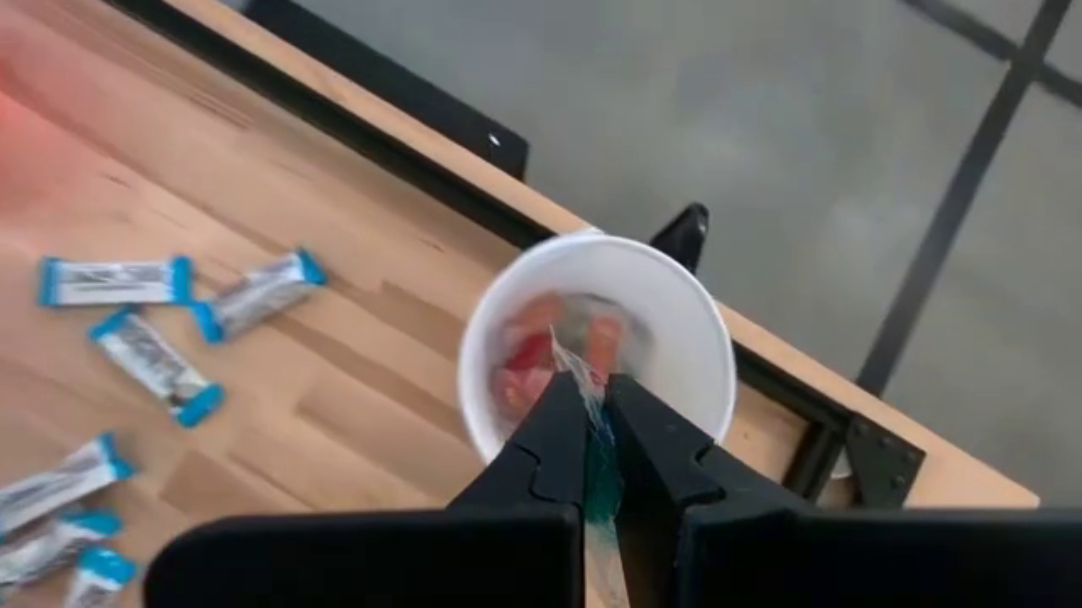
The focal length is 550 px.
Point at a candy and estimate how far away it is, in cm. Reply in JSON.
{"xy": [129, 340], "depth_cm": 36.9}
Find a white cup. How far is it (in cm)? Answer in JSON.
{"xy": [587, 262], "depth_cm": 30.8}
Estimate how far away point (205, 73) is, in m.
0.405
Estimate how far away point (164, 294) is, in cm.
37.5
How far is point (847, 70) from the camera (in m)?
1.432
